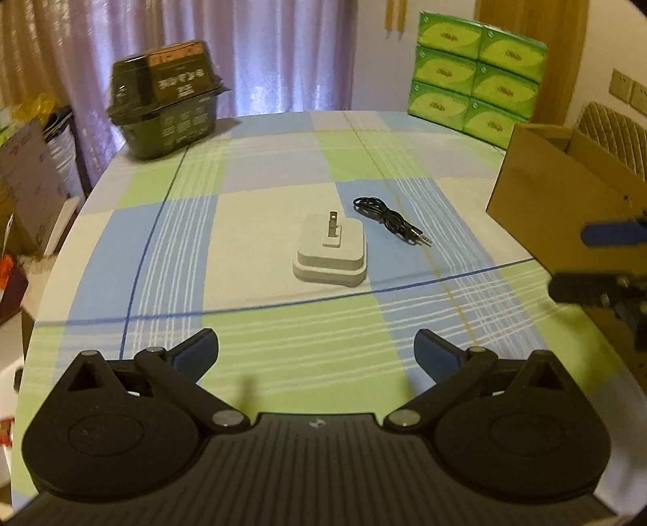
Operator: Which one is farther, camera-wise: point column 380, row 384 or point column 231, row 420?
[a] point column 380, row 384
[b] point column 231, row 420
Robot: [a]
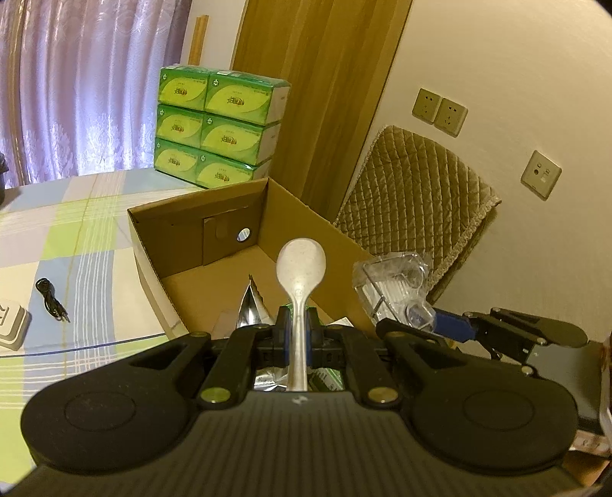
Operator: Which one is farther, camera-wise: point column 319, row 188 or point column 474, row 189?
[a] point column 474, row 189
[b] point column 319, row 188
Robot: [b]
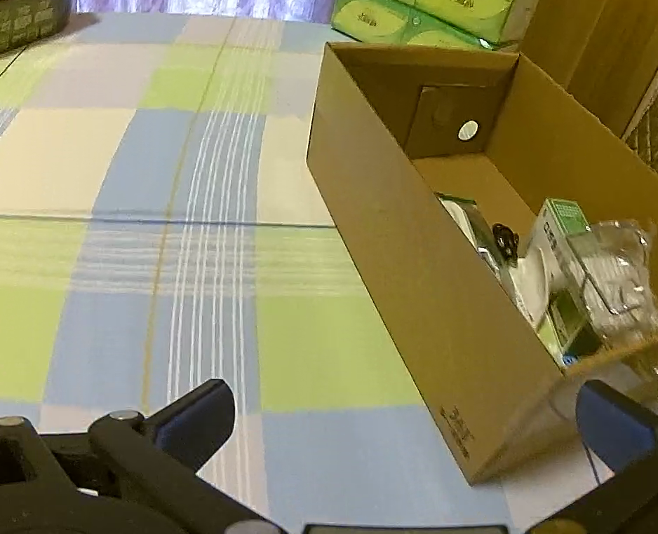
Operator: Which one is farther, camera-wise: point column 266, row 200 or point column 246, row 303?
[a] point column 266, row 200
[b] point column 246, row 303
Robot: [a]
